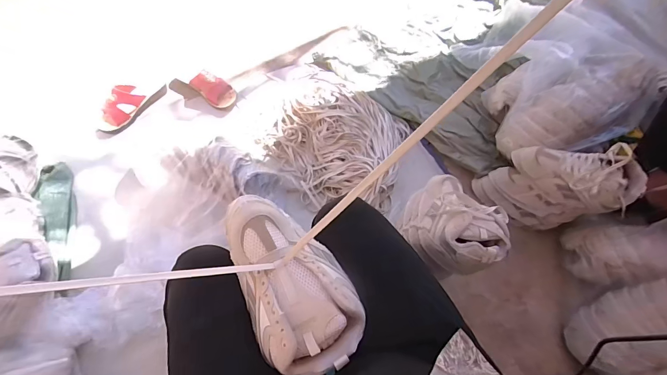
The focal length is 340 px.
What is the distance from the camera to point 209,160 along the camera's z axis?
80.1cm

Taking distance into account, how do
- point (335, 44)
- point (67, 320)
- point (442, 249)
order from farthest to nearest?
point (335, 44)
point (67, 320)
point (442, 249)

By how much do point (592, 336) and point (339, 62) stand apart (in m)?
0.989

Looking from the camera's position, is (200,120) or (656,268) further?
(200,120)

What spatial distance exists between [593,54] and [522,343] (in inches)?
33.71

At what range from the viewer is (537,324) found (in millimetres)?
832

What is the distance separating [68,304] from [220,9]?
4.061 feet

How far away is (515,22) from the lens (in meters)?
1.146

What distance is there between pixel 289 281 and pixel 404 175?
65.8 cm

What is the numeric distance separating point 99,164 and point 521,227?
1159 millimetres

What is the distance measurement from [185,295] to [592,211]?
0.862 m

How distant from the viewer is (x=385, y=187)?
35.50 inches

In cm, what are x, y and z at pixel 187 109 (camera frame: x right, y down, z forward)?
(-44.0, -23.7, 103.9)

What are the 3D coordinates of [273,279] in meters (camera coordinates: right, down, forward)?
(-0.069, 0.106, 0.395)

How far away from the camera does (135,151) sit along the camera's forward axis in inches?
37.80

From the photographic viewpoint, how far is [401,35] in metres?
1.244

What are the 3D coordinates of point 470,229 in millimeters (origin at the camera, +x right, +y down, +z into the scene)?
(227, 69, 569)

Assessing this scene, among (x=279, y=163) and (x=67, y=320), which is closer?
(x=67, y=320)

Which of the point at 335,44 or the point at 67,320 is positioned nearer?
the point at 67,320

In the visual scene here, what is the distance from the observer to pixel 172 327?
418 millimetres

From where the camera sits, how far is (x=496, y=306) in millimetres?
845

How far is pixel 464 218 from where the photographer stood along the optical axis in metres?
0.567

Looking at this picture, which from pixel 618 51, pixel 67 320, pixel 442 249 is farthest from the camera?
pixel 618 51
